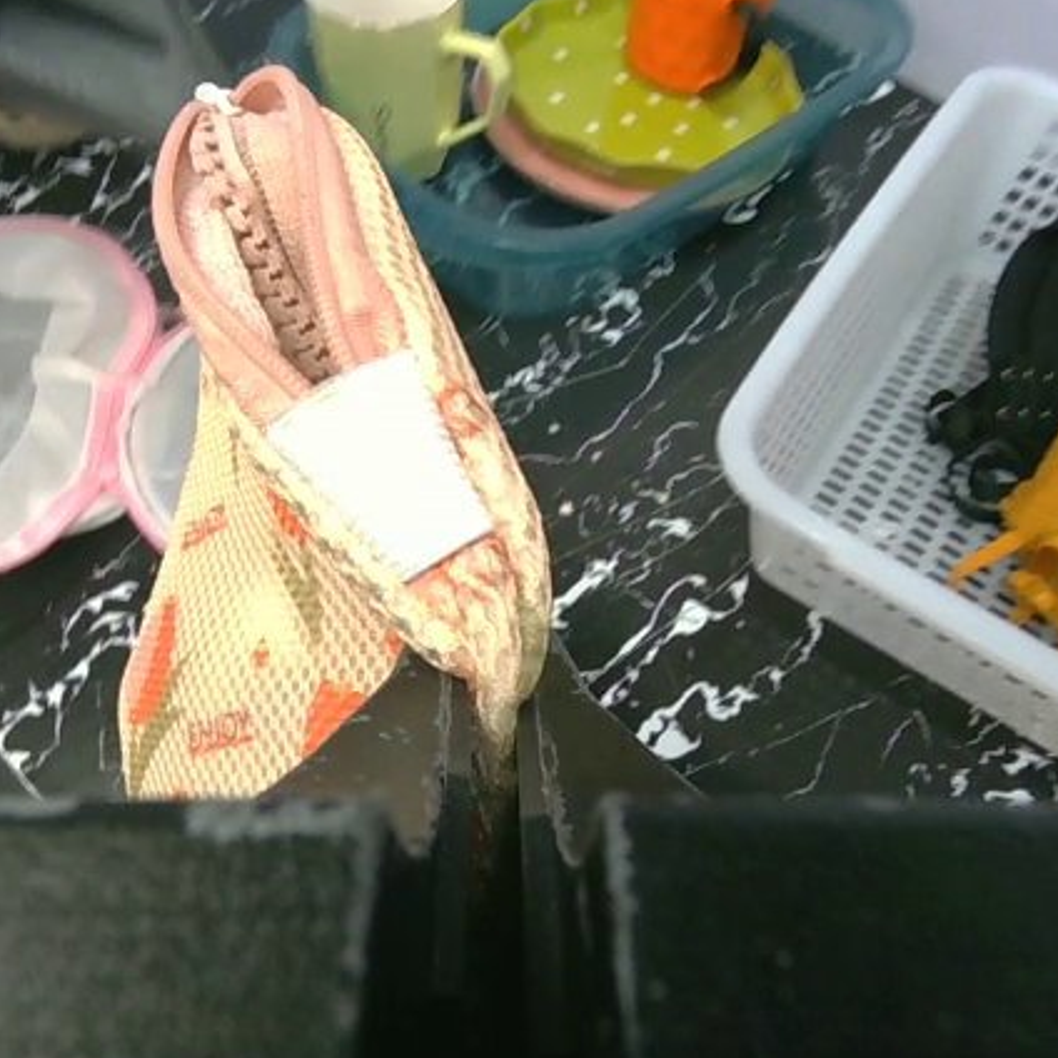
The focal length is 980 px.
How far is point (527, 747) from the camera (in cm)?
9.4
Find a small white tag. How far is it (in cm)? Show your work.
Location: (368, 440)
Edge pixels: (331, 380), (434, 565)
Apparent span = √((434 − 331)² + (565 − 380)²) = 212 px
Actual span ≈ 2.3 cm
Depth = focal length × actual span ÷ apparent span = 980 × 2.3 ÷ 212 = 10.6 cm
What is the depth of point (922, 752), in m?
0.43
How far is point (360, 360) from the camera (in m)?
0.11
